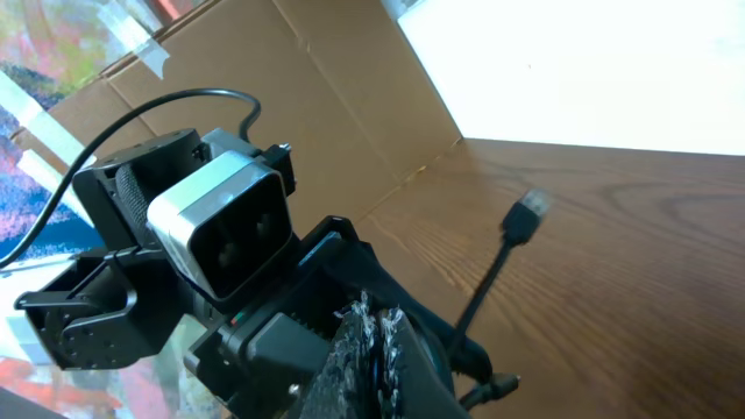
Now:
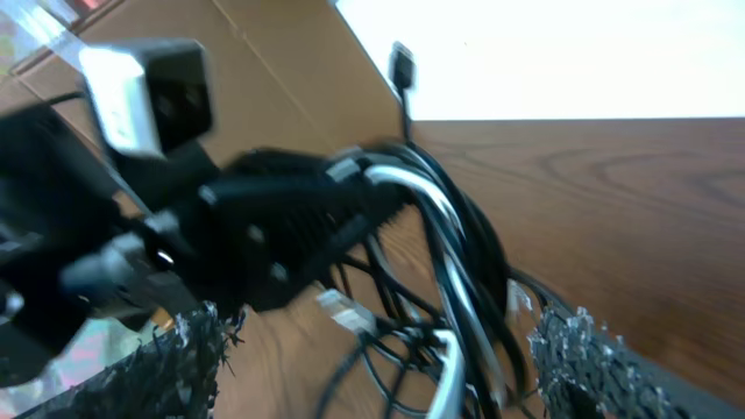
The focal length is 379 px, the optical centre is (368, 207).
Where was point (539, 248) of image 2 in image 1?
[598, 283]
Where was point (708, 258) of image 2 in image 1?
out of view
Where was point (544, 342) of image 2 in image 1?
on the gripper
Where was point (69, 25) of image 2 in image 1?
[153, 33]
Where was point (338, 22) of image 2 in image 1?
[398, 38]
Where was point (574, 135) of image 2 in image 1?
[642, 167]
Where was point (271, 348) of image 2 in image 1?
hidden
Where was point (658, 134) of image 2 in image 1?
[742, 173]
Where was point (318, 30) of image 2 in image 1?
[378, 45]
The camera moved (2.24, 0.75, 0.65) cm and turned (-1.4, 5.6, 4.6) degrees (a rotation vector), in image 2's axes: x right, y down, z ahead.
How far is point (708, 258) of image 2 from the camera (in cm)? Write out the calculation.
In image 1: out of view, so can't triangulate
Estimated depth ≈ 33.0 cm
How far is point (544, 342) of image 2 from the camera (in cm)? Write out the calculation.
In image 1: it moves with the camera, so can't triangulate
Estimated depth ≈ 9.4 cm
